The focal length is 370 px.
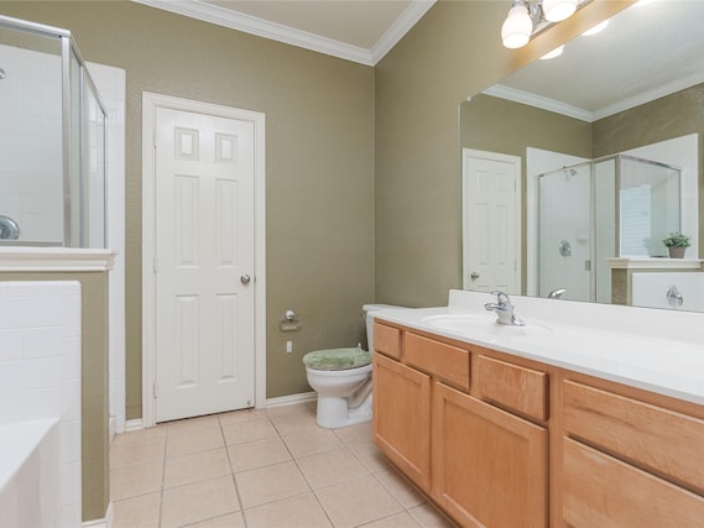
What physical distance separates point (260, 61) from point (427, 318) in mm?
2288

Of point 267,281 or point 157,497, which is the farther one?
point 267,281

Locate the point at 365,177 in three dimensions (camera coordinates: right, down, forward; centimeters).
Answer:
(12, -73, 309)

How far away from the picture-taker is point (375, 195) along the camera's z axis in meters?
3.09

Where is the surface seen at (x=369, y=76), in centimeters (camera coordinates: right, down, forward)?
(15, -160, 311)

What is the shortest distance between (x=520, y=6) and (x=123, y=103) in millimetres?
2321

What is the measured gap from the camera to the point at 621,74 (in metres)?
1.36

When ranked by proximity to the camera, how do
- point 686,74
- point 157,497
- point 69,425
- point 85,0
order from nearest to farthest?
point 686,74, point 69,425, point 157,497, point 85,0

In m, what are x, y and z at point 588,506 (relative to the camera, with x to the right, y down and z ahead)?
(0.58, 0.59, 0.87)

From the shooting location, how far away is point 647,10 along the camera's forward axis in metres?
1.26

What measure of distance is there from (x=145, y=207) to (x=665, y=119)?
271 cm

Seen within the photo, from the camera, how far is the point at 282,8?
2.53 m

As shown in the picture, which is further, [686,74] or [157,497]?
[157,497]

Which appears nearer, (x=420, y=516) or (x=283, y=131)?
(x=420, y=516)

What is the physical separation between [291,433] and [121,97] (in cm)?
237

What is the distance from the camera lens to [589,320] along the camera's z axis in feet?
4.63

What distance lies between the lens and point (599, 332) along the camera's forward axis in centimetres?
134

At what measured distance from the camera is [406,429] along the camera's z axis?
1.63 m

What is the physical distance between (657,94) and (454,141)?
3.37 ft

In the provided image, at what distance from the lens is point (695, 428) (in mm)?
684

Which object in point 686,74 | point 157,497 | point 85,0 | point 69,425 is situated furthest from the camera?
point 85,0

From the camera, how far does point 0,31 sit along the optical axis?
2046 mm

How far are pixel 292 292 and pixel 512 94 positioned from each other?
194 cm
